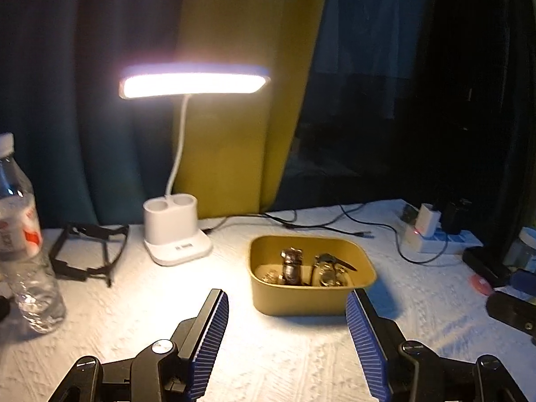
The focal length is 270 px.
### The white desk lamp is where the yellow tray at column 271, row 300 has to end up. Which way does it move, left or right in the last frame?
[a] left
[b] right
[a] left

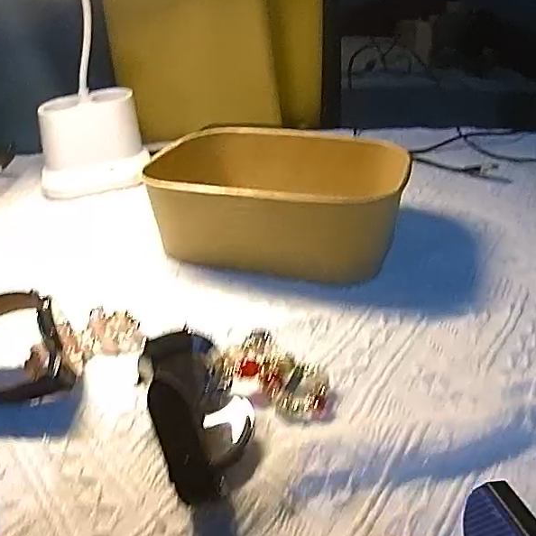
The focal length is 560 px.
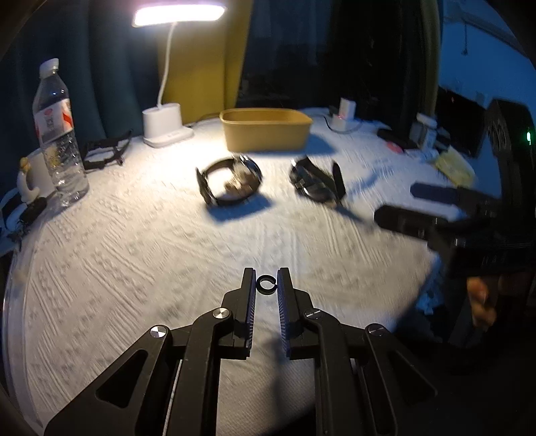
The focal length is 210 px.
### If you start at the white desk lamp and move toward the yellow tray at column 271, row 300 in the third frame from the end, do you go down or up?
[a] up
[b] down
[b] down

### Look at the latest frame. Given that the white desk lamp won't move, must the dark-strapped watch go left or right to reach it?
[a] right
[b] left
[b] left

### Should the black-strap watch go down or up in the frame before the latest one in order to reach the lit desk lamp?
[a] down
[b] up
[b] up

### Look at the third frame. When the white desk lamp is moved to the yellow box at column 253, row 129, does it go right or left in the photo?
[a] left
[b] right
[b] right

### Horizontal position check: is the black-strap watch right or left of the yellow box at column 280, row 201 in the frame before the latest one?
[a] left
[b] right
[a] left

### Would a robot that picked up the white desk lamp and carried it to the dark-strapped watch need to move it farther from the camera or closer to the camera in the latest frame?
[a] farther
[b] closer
[b] closer

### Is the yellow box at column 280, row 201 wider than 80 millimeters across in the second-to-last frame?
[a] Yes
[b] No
[a] Yes

